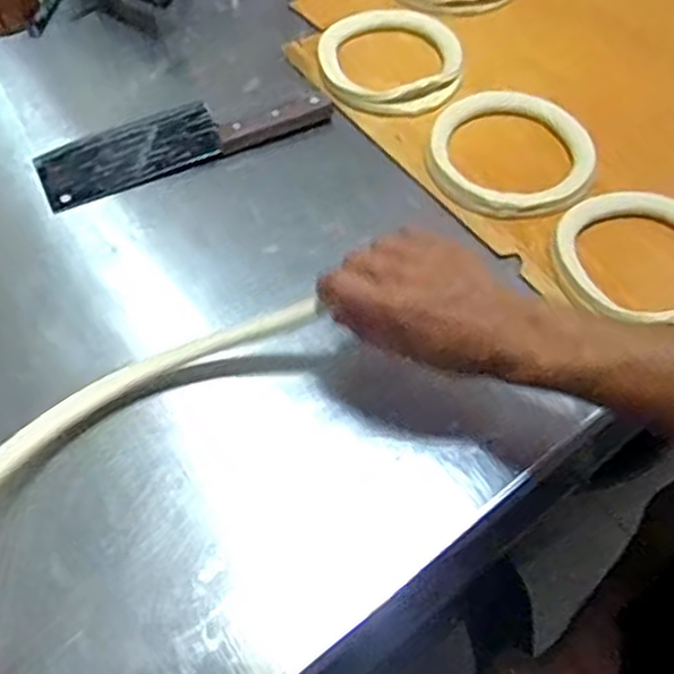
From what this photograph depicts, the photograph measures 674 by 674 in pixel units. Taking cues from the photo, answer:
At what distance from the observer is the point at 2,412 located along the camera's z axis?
2.055 feet

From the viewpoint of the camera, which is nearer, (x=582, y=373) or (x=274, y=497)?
(x=582, y=373)

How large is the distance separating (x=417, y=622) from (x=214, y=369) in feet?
2.429

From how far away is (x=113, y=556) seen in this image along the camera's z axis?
544 mm

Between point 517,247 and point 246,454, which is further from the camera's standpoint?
point 517,247

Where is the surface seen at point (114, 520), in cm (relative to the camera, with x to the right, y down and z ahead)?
(-16.1, 13.3, 56.0)

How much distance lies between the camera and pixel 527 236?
0.688m

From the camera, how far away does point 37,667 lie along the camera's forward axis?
49.6 cm

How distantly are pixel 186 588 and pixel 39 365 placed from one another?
0.794ft

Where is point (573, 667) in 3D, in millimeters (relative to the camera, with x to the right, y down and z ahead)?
(342, 477, 1119)

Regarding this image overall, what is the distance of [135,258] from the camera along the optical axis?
703 mm

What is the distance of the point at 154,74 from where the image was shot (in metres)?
0.857

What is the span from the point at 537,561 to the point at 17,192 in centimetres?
83.0

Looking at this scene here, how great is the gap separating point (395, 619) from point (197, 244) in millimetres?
750

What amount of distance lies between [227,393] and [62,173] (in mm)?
300

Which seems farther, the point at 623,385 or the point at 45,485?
the point at 45,485

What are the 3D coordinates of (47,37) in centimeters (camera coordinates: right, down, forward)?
(-32.2, -33.1, 86.9)

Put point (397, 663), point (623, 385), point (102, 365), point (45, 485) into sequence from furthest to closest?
point (397, 663)
point (102, 365)
point (45, 485)
point (623, 385)

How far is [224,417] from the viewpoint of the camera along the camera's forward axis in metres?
0.613

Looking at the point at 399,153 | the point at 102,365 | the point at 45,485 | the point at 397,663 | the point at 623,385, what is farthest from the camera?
the point at 397,663

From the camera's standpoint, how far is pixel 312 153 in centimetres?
77.1

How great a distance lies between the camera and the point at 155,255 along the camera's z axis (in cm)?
70.6

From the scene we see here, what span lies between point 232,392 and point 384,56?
0.429 meters
